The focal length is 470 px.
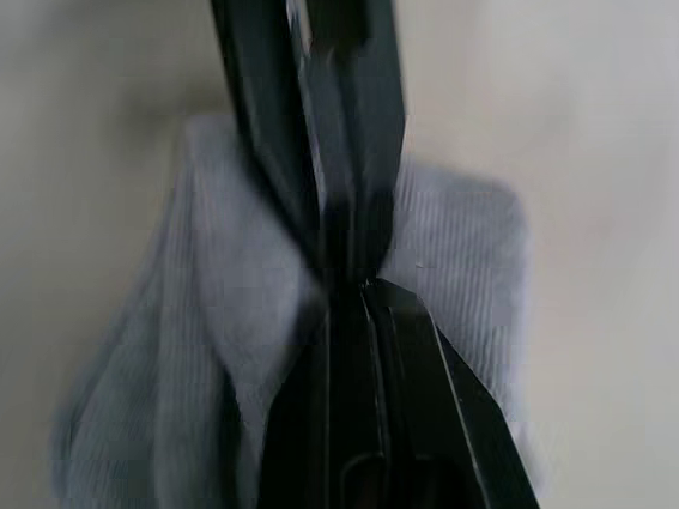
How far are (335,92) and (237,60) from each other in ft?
0.06

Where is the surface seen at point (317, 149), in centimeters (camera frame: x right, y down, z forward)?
(-0.4, -1.8, 8.2)

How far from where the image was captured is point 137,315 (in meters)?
0.09

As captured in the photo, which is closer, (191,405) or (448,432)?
(448,432)

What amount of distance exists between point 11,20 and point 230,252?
9.8 centimetres

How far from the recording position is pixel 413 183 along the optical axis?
0.10 metres

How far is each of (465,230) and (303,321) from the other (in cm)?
4.0

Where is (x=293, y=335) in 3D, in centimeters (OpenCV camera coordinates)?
(-0.8, 1.5, 8.3)

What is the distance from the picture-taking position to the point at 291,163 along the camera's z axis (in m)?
0.08

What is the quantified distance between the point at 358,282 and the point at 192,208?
0.04 metres

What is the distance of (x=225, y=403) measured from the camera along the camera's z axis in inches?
3.28

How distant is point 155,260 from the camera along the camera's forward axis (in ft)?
0.30

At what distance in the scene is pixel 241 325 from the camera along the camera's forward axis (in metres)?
0.09

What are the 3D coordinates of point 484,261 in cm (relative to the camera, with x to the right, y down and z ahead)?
(3.0, 0.2, 9.6)

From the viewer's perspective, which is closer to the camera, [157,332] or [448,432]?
[448,432]

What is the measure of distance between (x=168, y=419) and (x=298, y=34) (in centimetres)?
7.2

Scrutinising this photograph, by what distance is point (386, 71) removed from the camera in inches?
3.27

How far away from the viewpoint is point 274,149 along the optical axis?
8.0 centimetres

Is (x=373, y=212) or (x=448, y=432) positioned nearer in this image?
(x=448, y=432)

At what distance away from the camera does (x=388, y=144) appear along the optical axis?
0.283 feet

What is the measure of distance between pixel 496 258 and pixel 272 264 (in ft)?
0.15
